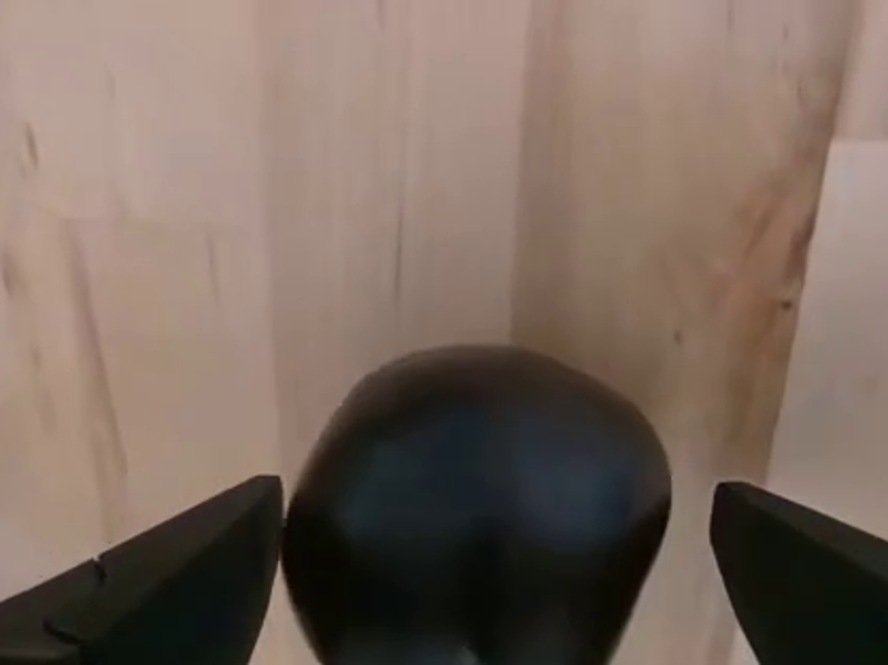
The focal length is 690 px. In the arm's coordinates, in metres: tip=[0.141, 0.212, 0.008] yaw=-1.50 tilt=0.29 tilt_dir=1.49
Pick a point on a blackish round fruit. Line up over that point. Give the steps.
Blackish round fruit: pixel (476, 540)
Where the gripper would land: (511, 502)
Offset right in the image: about -0.001 m
Offset up in the image: about 0.005 m, ignoring height (the point only appears below the landing spot because of the viewpoint)
Image right, in the arm's axes = (cos(yaw), sin(yaw)) = (cos(-1.50), sin(-1.50)) = (0.071, -0.997)
Image up, in the arm's axes = (-sin(yaw), cos(yaw)) = (0.997, 0.071)
Move = offset right * image right + offset up * image up = -0.001 * (0.071, -0.997) + 0.005 * (0.997, 0.071) = (0.005, 0.001) m
Target = tip + move = (0.141, 0.212) + (0.005, 0.001) = (0.146, 0.213) m
Distance to move = sqrt(0.005^2 + 0.001^2) = 0.005 m
Lined up before the move (within 0.02 m)? 0.005 < 0.02, so yes
